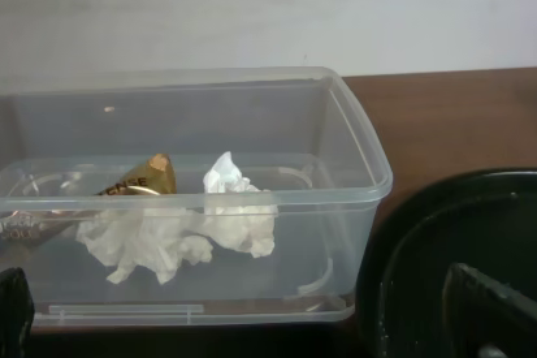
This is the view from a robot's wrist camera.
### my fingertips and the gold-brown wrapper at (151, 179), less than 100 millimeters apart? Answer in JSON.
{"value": false}

